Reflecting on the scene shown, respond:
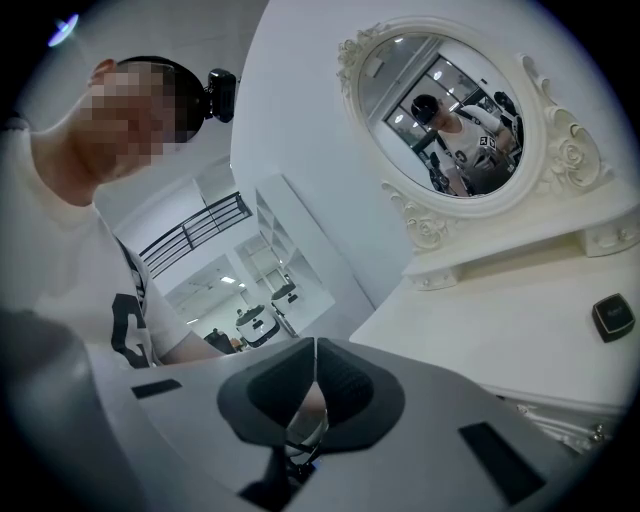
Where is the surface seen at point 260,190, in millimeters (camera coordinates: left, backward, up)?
(456, -1104, 590)

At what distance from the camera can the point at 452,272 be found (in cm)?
37.2

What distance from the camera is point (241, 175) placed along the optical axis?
2.21 m

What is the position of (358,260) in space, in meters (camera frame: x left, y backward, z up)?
(-0.286, -1.022, 0.021)

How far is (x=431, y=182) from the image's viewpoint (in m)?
0.40

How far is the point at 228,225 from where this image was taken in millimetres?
3087

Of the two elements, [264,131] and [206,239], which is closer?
[264,131]

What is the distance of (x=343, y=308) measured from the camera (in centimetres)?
111.6

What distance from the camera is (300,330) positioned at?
3.321 feet

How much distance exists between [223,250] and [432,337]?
338.6 cm

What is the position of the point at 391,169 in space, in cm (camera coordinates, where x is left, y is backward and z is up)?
(-26.6, -45.7, 33.8)

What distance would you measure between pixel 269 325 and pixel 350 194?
2.07 metres

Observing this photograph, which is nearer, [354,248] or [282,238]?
[354,248]

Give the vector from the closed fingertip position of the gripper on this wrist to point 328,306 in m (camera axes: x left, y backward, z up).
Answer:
(-0.093, -1.006, -0.271)

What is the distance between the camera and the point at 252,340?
1917 mm

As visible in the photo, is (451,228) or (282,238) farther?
(282,238)

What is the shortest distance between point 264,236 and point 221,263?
6.513 ft

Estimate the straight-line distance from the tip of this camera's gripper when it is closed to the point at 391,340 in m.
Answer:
0.41

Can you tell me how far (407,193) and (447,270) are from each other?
11.38 inches

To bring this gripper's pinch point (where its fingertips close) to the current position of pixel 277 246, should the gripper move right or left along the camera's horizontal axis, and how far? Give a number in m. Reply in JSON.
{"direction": "left", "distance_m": 0.439}

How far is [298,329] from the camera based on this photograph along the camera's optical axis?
3.434ft

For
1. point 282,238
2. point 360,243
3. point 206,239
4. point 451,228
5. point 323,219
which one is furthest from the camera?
point 206,239

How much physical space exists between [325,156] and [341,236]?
517mm

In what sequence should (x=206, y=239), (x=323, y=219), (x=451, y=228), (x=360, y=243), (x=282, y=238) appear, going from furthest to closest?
(x=206, y=239) > (x=282, y=238) > (x=323, y=219) > (x=360, y=243) > (x=451, y=228)

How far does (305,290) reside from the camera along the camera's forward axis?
5.754 ft

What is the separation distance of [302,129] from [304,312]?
4.698ft

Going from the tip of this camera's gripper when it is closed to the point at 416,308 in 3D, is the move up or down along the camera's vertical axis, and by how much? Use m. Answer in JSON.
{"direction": "down", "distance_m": 0.097}
